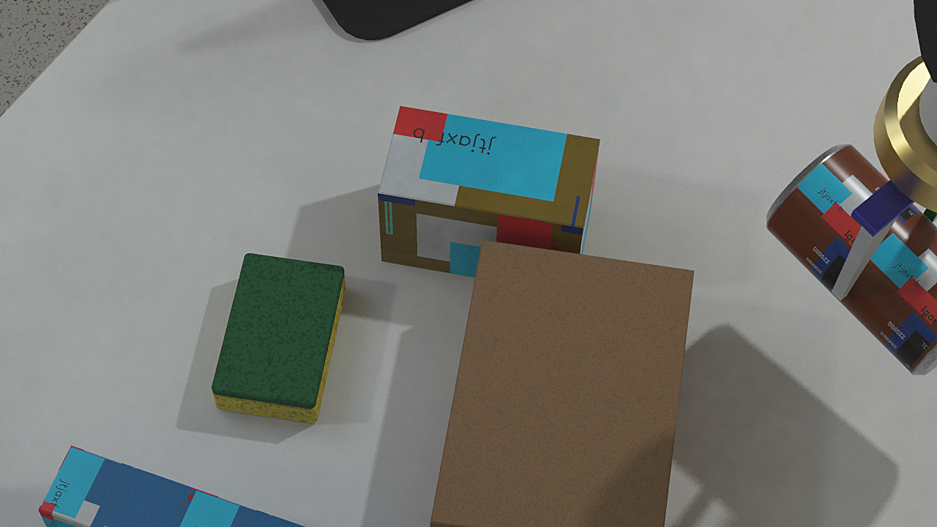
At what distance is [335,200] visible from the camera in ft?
3.923

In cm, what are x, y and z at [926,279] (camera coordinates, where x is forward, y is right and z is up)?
(100.2, 24.3, -0.9)

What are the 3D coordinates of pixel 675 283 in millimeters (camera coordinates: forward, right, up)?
(1090, 119, -12)

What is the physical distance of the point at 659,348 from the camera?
1.069 metres

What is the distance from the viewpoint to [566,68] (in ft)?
4.098

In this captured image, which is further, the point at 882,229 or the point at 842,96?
the point at 842,96

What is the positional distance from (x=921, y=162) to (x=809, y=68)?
1.241 ft

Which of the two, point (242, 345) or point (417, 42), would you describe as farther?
point (417, 42)

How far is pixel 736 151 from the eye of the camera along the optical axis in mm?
1218

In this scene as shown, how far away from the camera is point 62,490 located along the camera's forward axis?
3.237 ft

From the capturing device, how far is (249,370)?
1105mm

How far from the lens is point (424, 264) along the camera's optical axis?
1.166 m

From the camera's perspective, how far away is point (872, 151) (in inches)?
47.99

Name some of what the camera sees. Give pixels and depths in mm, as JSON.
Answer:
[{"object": "box", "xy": [481, 189], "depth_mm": 1105}]

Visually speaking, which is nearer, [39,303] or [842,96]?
[39,303]

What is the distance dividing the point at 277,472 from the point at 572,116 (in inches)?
12.17

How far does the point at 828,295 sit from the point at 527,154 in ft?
0.691

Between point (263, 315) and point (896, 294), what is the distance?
1.211 feet
